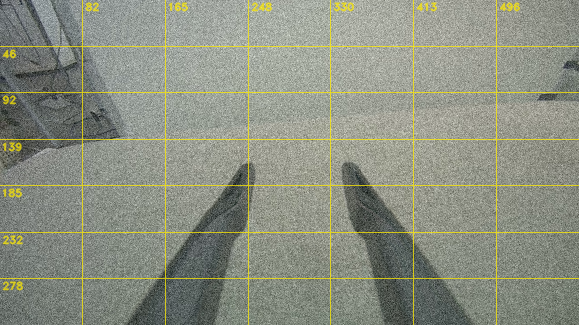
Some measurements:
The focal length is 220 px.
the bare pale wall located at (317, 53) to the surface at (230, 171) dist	38 centimeters
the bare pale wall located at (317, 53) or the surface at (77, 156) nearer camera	the surface at (77, 156)
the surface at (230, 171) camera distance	23 centimeters
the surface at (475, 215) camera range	17 centimeters
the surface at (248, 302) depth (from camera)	13 centimeters
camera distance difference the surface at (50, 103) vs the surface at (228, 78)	91 centimeters
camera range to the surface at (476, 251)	15 centimeters
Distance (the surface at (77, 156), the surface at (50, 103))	181 centimeters
